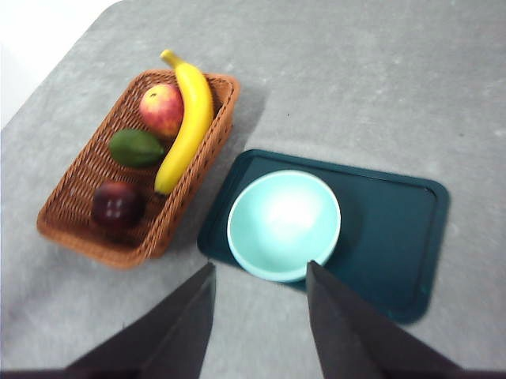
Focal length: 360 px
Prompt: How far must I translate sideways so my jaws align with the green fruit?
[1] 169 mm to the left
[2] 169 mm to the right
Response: [1] 169 mm to the left

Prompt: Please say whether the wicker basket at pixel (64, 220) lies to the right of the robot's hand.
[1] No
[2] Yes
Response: [1] No

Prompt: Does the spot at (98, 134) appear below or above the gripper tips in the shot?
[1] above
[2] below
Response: [1] above

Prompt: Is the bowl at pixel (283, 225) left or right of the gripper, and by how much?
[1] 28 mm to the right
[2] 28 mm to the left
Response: [1] 28 mm to the right

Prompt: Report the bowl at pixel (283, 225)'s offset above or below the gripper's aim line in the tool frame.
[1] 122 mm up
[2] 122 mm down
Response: [2] 122 mm down

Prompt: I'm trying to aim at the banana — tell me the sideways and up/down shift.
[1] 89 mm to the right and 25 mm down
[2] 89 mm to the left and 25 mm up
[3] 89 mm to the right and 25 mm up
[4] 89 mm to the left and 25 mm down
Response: [2] 89 mm to the left and 25 mm up

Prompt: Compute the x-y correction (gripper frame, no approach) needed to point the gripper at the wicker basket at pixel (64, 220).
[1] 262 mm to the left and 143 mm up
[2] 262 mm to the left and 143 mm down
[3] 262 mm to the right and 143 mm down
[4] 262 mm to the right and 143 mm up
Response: [2] 262 mm to the left and 143 mm down

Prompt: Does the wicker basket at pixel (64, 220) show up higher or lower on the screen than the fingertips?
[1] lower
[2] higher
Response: [2] higher

